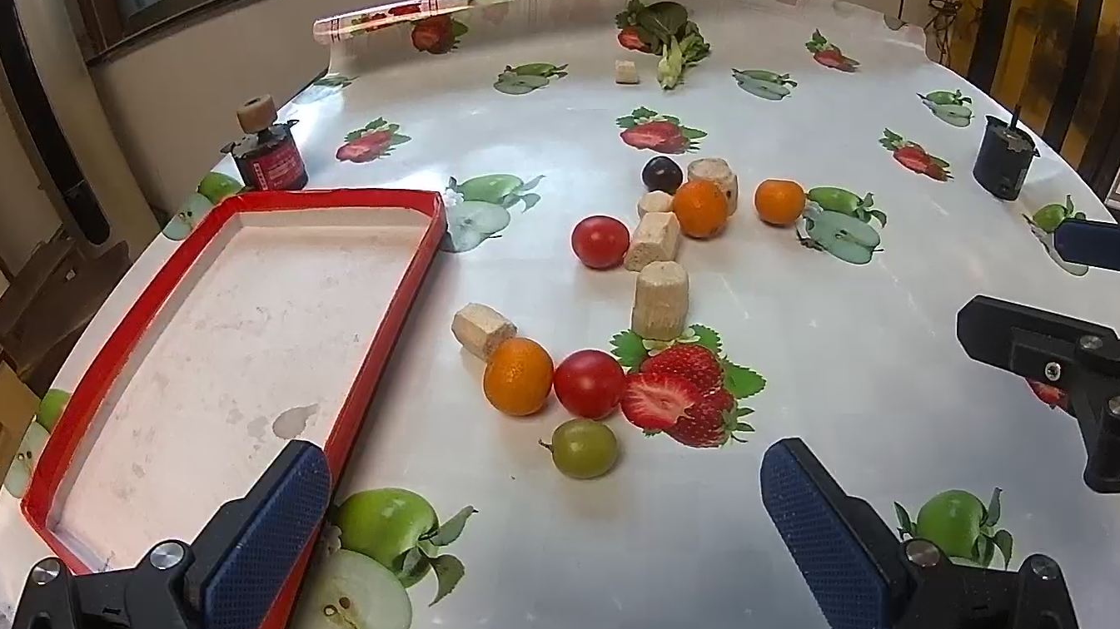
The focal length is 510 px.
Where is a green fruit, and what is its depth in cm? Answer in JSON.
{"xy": [584, 449], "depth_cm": 20.6}
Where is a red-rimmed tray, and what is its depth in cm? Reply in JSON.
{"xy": [395, 315], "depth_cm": 26.7}
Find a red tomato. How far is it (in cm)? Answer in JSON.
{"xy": [589, 384], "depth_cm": 22.3}
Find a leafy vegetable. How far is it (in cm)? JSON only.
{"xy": [674, 41], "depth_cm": 52.6}
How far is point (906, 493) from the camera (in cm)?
18.5
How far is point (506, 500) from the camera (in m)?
0.210
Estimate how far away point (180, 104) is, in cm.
143.3
